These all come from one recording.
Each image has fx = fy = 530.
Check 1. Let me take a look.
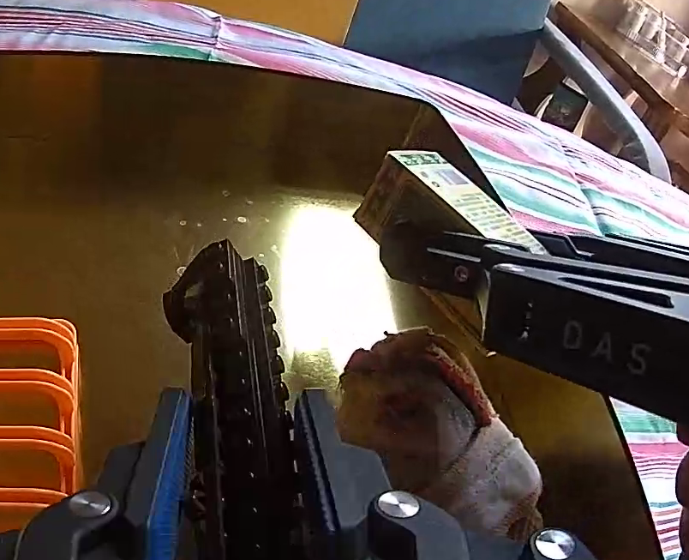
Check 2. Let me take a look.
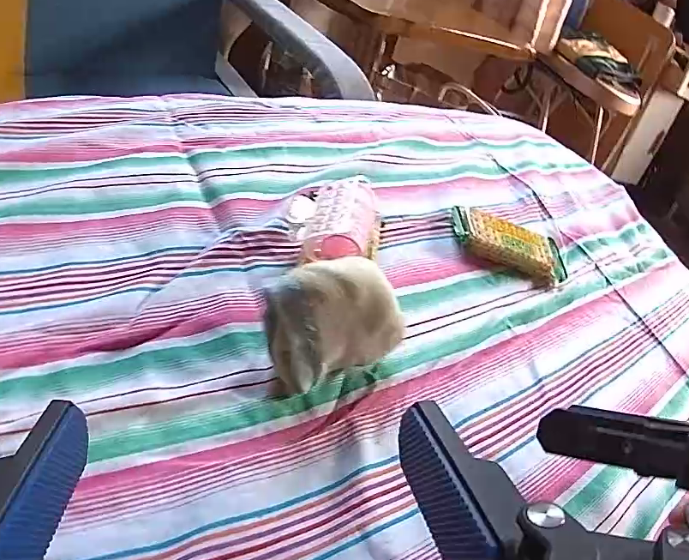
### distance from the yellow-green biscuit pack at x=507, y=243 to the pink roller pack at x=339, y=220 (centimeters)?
About 17.4 centimetres.

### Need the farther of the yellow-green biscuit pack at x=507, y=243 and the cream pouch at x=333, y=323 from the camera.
The farther one is the yellow-green biscuit pack.

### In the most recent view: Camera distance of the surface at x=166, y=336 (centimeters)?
It's roughly 26.6 centimetres from the lens.

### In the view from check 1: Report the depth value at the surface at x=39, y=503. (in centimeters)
Roughly 11.0 centimetres.

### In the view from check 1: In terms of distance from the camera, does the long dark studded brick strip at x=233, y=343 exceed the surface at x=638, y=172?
No.

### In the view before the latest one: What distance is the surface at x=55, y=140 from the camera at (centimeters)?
The camera is 22.6 centimetres from the surface at x=55, y=140.

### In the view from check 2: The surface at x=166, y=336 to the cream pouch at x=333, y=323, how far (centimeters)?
~8.9 centimetres

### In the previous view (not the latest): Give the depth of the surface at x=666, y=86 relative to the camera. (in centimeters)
Roughly 95.3 centimetres.

